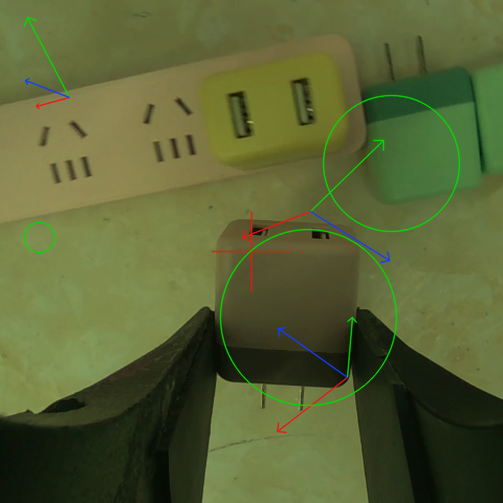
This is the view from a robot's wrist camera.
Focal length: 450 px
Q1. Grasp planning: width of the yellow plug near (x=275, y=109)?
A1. Close to 2.7 cm.

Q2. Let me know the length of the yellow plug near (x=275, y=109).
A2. close to 3.9 cm

